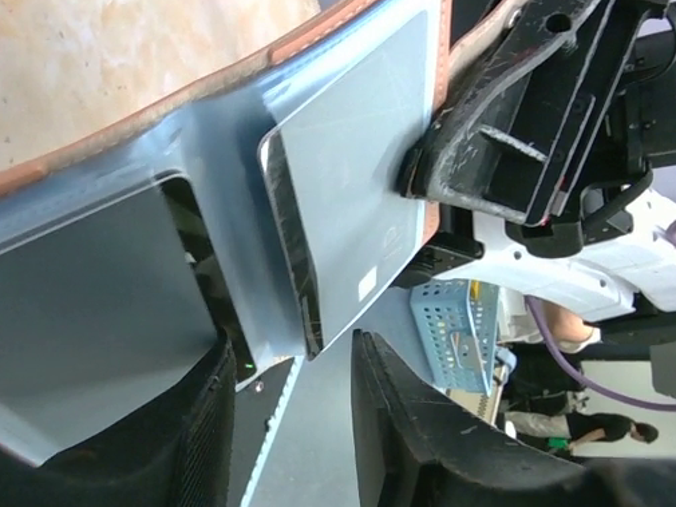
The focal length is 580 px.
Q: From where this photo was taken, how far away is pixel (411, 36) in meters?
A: roughly 0.128 m
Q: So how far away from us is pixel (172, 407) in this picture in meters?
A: roughly 0.093 m
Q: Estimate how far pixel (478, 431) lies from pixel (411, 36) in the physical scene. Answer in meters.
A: roughly 0.084 m
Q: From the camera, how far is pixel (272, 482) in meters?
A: roughly 0.443 m
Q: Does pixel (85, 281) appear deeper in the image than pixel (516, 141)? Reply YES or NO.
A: NO
